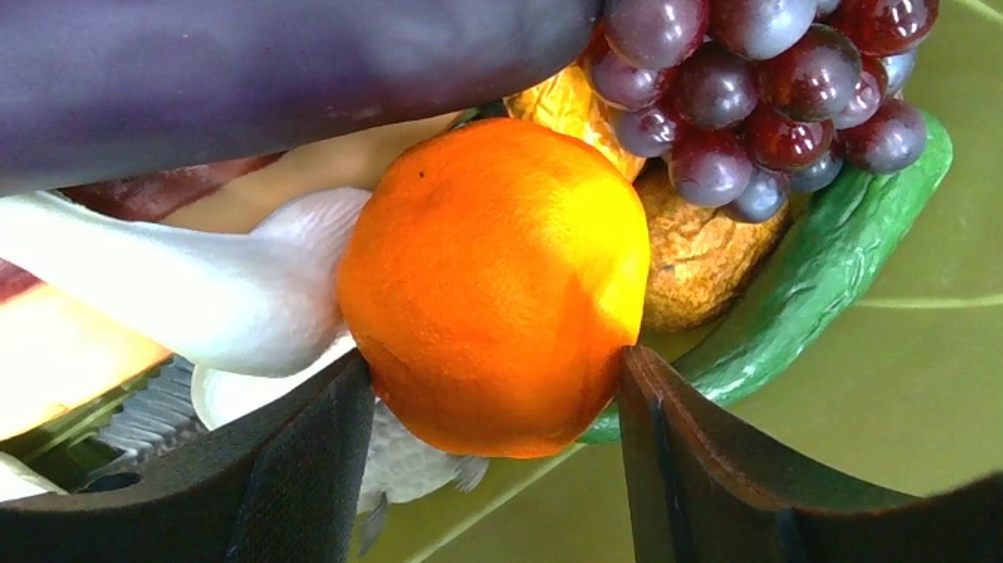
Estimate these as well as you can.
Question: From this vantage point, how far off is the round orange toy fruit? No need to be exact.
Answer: 0.12 metres

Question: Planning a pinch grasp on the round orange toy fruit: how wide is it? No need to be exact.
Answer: 0.06 metres

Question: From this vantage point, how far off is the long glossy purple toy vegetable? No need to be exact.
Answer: 0.10 metres

